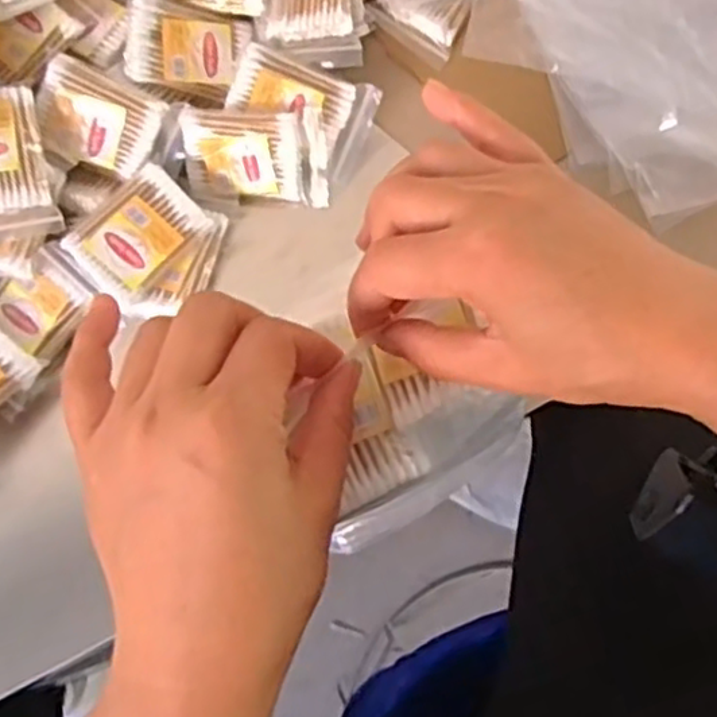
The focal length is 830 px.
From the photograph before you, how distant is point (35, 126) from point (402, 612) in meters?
0.65

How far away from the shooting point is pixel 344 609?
939mm

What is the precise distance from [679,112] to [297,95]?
253mm

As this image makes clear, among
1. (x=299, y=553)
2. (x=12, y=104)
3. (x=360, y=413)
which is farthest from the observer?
(x=12, y=104)

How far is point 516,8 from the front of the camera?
0.54m

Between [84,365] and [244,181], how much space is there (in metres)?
0.28

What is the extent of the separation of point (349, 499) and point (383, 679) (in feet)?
0.81

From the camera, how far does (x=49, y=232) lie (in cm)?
51.9

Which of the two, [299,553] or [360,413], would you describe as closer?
[299,553]

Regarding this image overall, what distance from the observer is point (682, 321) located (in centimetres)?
24.2

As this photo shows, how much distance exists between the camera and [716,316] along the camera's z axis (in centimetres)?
24.5

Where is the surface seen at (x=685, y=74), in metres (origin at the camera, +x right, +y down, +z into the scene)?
(0.224, -0.194, 0.534)

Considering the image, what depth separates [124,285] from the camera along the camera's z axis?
20.26 inches

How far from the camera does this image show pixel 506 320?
256mm

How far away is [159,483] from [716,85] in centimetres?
46.4

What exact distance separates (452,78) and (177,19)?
183 mm

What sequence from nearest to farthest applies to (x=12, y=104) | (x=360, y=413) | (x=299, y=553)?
(x=299, y=553)
(x=360, y=413)
(x=12, y=104)

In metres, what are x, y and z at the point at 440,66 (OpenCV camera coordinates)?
(0.057, -0.203, 0.559)

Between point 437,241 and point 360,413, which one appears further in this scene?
point 360,413

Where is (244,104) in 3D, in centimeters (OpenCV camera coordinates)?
(-7.1, -16.3, 52.8)

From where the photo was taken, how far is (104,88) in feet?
1.67

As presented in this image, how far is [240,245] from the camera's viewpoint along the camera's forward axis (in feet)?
1.82
